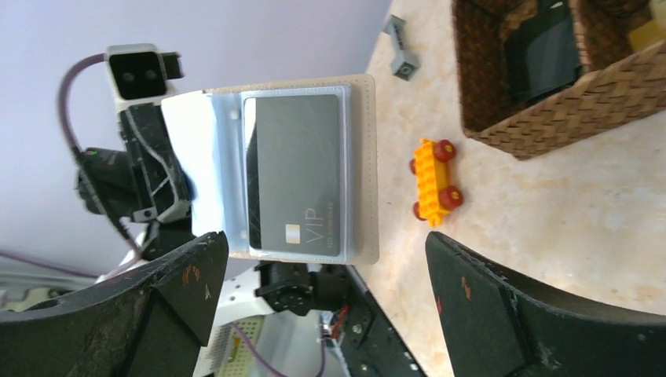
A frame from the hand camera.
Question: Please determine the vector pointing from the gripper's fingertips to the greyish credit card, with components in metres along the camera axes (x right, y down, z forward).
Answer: [-0.015, -0.052, 0.026]

